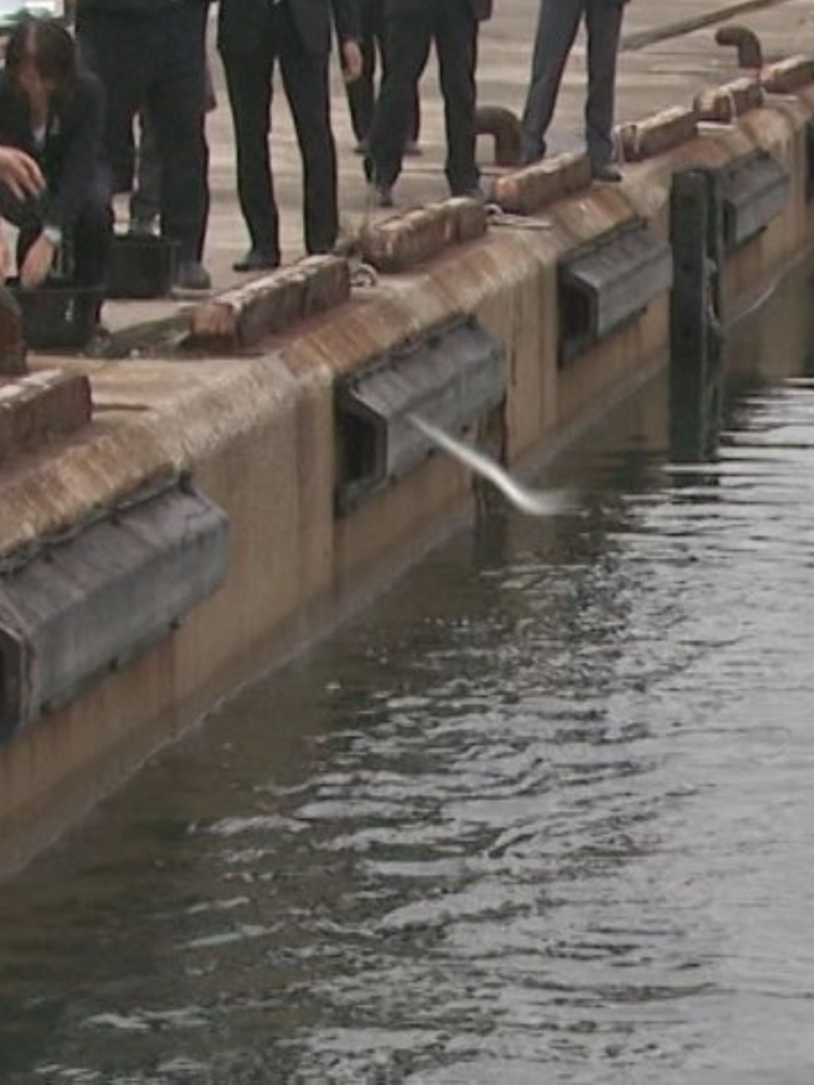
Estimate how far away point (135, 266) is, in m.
12.41
